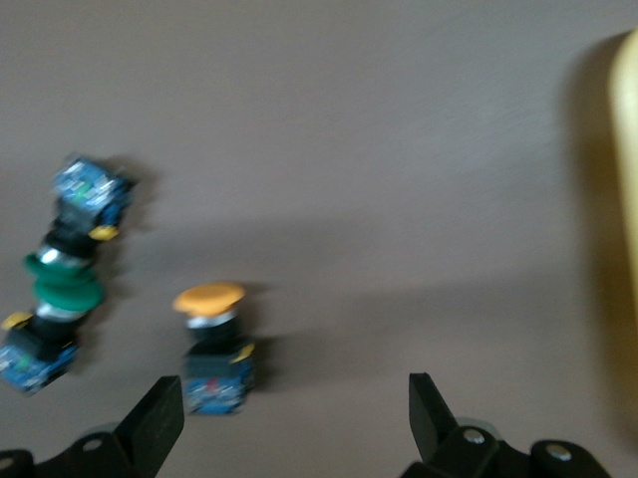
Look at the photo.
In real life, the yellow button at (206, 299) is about 0.04 m long.
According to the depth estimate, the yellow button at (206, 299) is 0.23 m from the camera.
